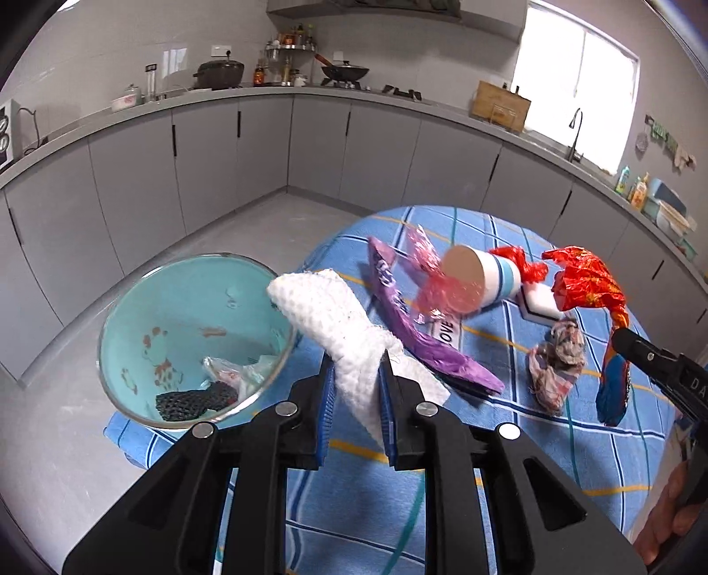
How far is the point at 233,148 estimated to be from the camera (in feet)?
3.91

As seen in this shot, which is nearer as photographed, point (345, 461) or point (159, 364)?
point (345, 461)

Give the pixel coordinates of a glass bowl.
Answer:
(133, 310)

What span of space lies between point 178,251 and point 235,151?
600mm

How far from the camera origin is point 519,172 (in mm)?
1089

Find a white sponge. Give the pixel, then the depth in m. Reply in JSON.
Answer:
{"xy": [542, 301], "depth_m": 0.282}

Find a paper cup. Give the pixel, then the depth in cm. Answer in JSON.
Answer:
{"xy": [482, 279], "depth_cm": 24.2}

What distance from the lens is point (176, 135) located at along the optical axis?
33.15 inches

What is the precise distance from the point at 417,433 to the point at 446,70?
206.3 centimetres

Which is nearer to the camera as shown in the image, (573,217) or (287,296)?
(287,296)

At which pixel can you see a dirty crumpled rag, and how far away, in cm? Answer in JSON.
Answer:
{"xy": [558, 367], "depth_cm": 22.7}

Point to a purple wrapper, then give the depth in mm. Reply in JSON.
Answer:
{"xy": [425, 341], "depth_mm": 212}

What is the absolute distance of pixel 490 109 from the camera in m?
1.28

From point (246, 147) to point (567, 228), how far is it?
1.79m

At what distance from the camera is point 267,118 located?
1.29 m

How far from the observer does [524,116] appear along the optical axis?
120.1cm

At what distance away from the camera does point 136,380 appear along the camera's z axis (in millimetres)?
228

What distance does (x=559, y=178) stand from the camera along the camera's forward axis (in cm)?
99.3

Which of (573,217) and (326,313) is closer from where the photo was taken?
(326,313)

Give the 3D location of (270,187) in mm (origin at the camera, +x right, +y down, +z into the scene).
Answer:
(-547, -674, 1625)

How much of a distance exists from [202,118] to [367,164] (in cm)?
93.8

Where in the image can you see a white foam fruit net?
(328, 319)

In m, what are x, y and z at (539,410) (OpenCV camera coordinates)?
(0.174, 0.111, 0.195)
